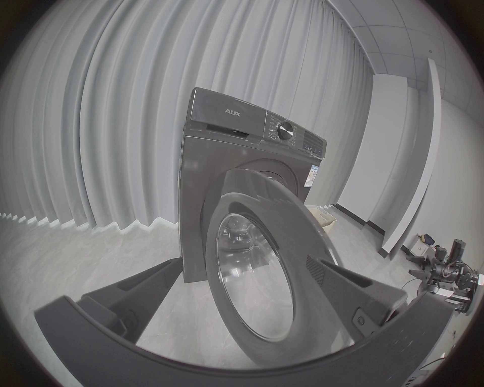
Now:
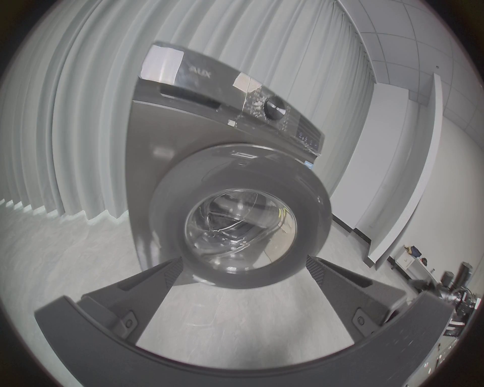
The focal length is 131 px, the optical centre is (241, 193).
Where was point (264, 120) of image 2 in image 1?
[278, 140]
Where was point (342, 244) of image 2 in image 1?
[356, 236]
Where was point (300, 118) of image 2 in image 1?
[305, 132]
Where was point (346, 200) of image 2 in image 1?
[358, 193]
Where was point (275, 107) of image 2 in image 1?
[286, 130]
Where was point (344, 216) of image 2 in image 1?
[357, 209]
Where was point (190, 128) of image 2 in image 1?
[228, 153]
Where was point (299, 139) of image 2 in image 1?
[305, 149]
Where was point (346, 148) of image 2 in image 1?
[352, 143]
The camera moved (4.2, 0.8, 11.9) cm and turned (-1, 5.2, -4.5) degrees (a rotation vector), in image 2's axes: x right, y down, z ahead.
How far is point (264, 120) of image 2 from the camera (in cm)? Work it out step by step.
In image 1: (278, 140)
Lens distortion: too large to triangulate
Depth by eye ≈ 28.7 cm
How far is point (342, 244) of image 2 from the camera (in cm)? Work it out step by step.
In image 1: (356, 236)
Lens distortion: too large to triangulate
Depth by eye ≈ 146.8 cm
